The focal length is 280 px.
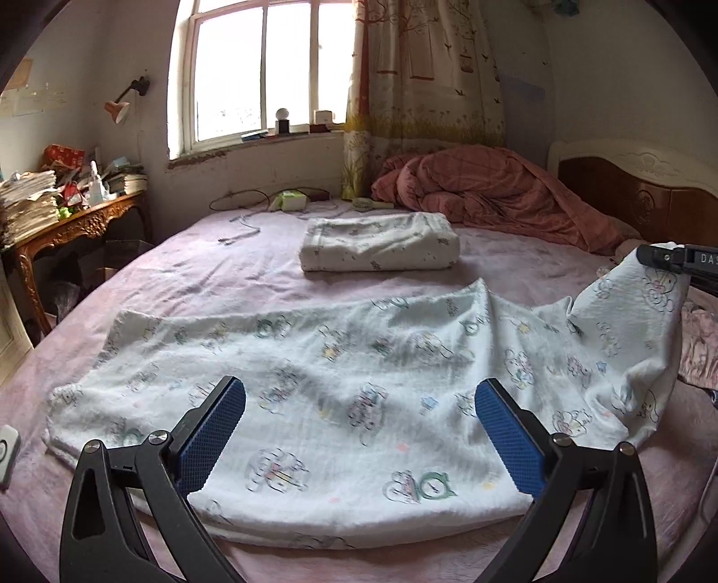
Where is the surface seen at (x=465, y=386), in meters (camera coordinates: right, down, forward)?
(0.111, 0.089, 0.258)

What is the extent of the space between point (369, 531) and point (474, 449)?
0.111 metres

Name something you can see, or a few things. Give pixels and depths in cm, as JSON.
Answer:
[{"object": "white cartoon-print cotton pants", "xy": [314, 381], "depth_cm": 26.8}, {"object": "pink bed sheet", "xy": [202, 260], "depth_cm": 59.5}]

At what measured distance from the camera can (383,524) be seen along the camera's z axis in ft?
0.411

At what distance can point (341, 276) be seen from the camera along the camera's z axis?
20.13 inches

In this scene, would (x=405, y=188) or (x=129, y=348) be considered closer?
(x=129, y=348)

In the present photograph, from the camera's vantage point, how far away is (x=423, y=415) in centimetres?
22.5

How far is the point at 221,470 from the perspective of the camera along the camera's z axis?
0.169 meters

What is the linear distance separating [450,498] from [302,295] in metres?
0.366

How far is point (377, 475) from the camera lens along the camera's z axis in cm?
17.7

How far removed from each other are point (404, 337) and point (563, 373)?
0.203 metres

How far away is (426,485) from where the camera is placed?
0.165 meters

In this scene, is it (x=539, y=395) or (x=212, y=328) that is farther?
(x=212, y=328)

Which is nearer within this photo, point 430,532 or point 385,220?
point 430,532

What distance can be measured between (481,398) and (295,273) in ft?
1.514

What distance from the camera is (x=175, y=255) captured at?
0.653 meters

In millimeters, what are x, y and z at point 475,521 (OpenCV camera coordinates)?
(75, 142, 122)

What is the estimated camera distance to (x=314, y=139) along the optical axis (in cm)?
113.1
